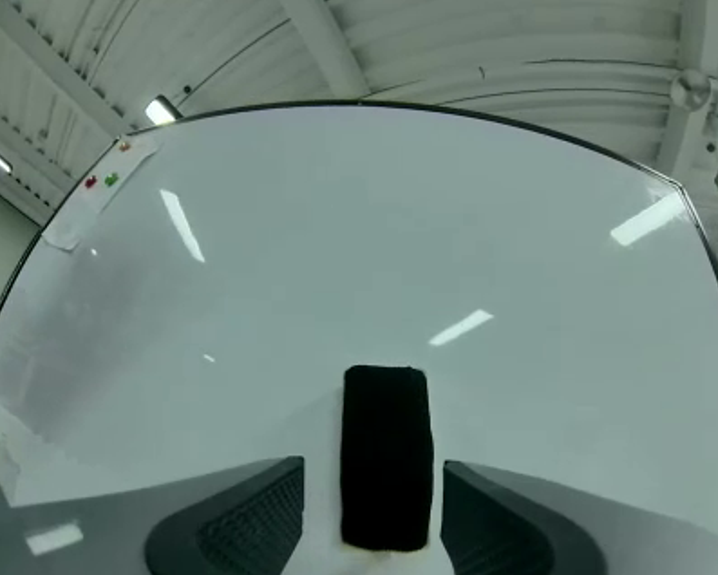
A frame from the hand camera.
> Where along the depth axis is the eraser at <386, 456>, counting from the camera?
~0.141 metres
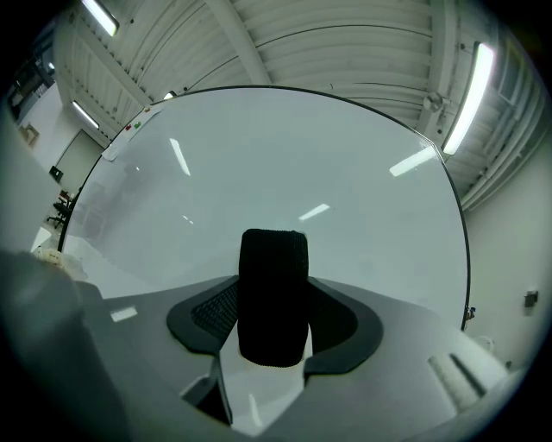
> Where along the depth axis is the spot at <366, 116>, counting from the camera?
~0.213 metres
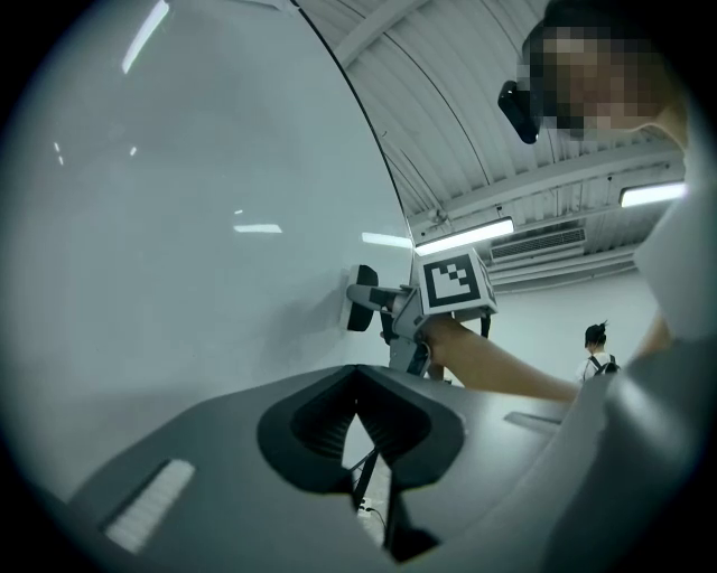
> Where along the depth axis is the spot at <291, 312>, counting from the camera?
~0.182 metres
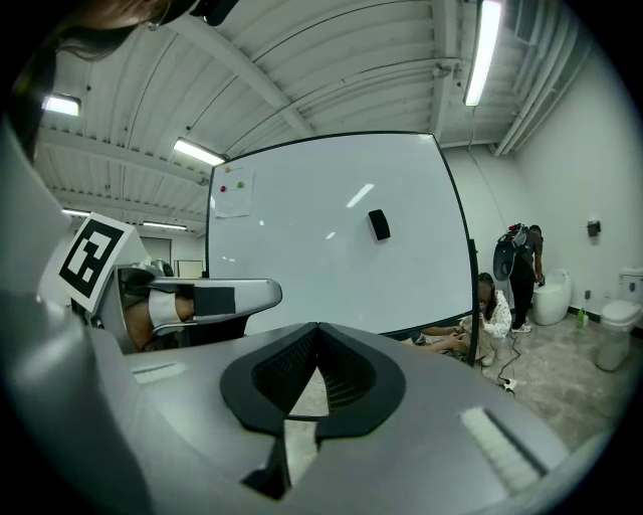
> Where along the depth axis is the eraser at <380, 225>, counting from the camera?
~0.489 metres
